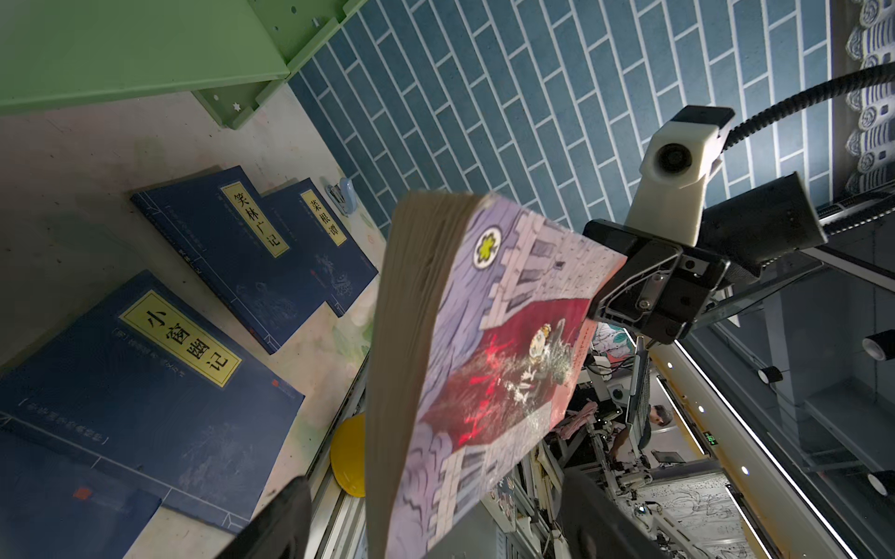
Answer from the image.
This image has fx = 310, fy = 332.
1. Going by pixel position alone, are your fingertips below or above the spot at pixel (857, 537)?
above
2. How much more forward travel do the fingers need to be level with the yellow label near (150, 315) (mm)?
169mm
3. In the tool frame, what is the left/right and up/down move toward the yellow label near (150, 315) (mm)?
left 231mm, down 34mm
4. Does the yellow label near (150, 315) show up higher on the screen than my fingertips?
yes
